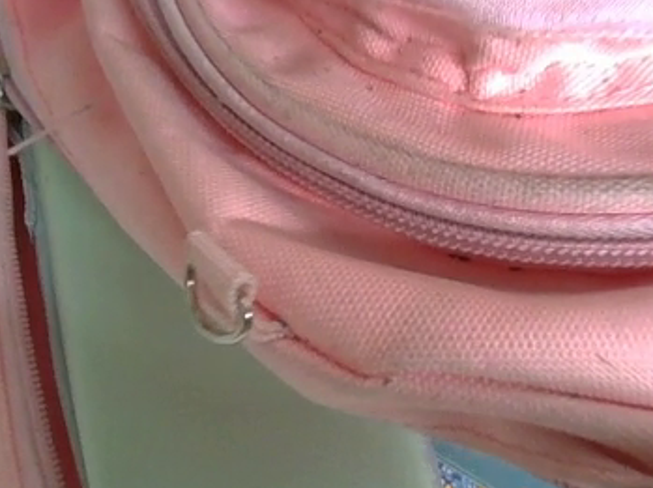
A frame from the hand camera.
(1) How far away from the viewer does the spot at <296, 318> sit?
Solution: 9.9 cm
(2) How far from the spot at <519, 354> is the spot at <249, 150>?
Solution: 5.1 cm
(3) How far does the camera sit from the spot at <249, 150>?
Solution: 11.3 cm
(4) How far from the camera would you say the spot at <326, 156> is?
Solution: 10.4 cm
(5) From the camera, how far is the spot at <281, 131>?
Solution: 10.7 cm
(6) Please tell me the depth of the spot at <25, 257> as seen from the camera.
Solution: 18.9 cm
